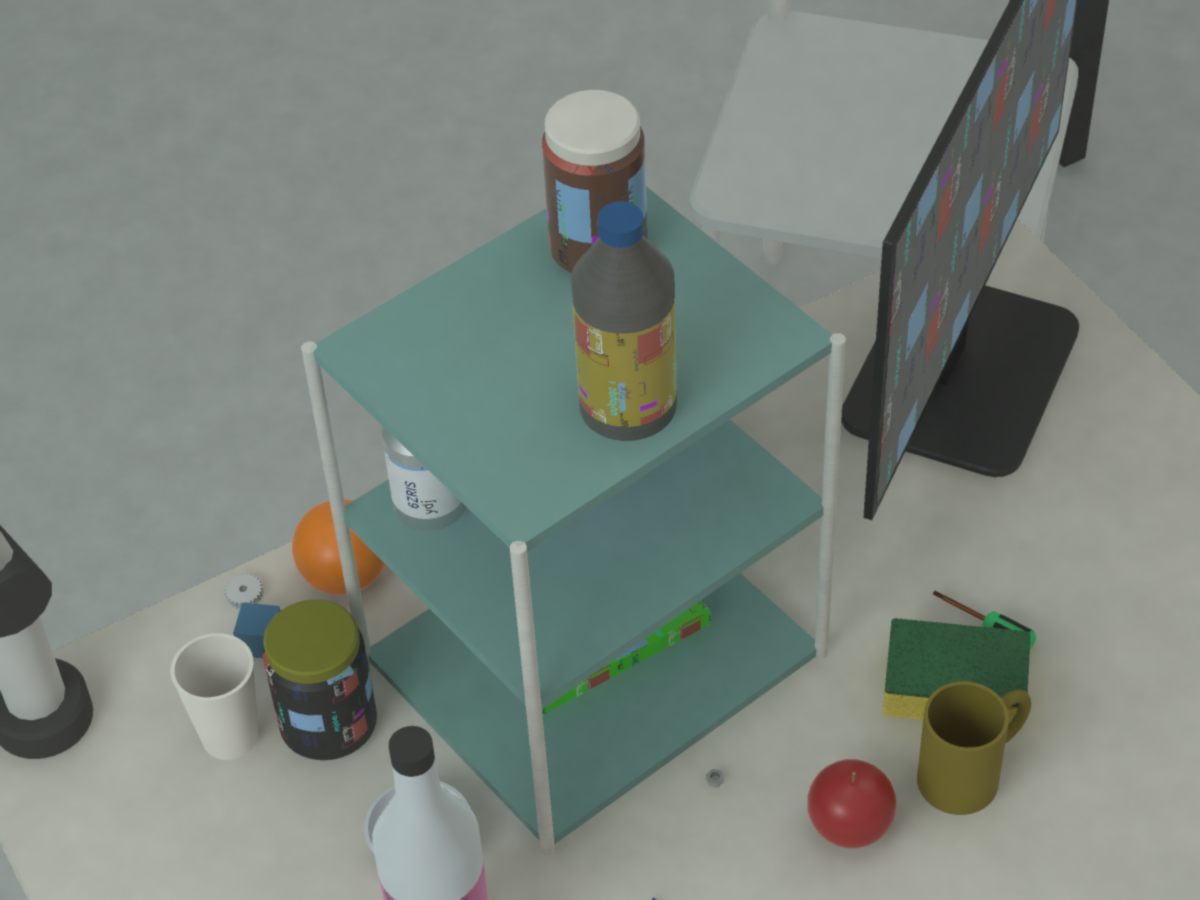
1. What's the z-distance of the gear at (240, 586) from the camera?
about 2.13 meters
2. Quick sanity check: the spot at (136, 594) more than 2 meters out from the camera? Answer yes or no.
yes
3. Any idea how far the jar at (319, 680) is from the spot at (628, 506)?
about 0.28 meters
4. Which is closer to the camera if you compare the spot at (274, 608) and the bottle at (625, 329)?
the bottle at (625, 329)
5. dist the spot at (643, 431) to the spot at (999, 812)?
about 0.48 meters
6. How far away does the jar at (319, 680) sit from the point where this was shot?
about 1.93 meters
7. If you measured straight from the mug at (966, 726) to the bottle at (625, 329) with a ruler, what would you get?
about 0.53 meters
